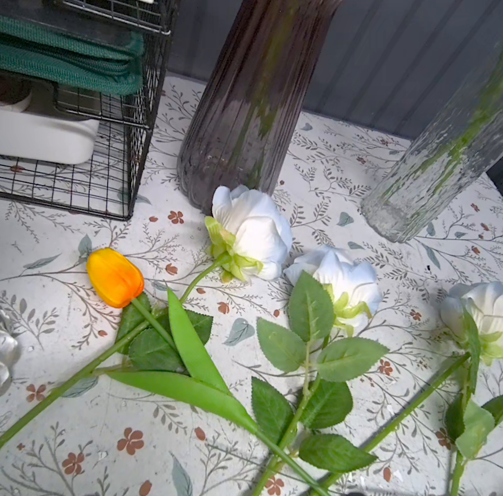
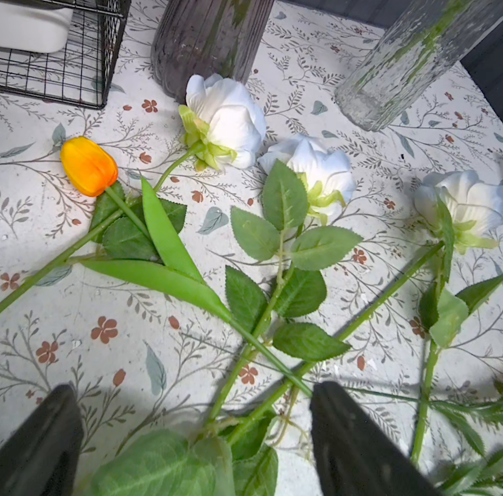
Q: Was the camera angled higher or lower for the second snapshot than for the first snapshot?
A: lower
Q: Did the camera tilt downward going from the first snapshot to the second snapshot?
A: yes
